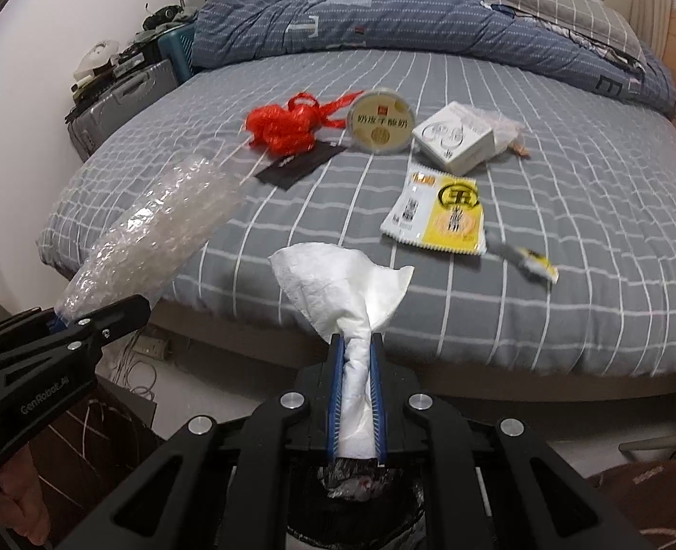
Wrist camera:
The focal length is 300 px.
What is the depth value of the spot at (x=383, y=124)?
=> Approx. 32.2 cm.
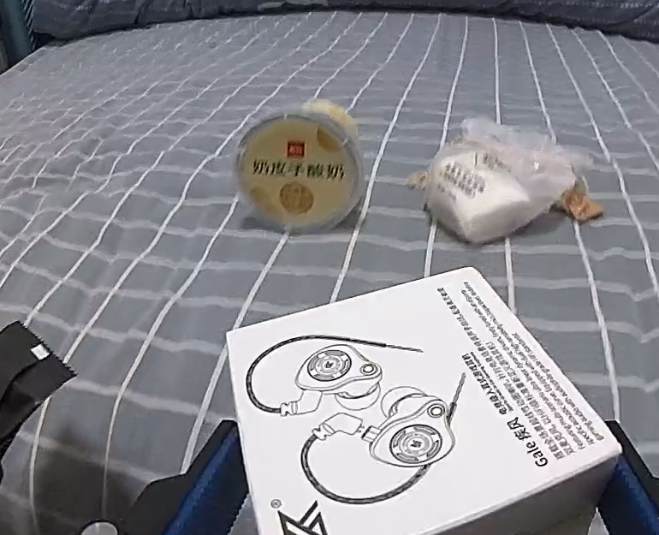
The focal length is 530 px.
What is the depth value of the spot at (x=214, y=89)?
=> Approx. 62.1 cm.
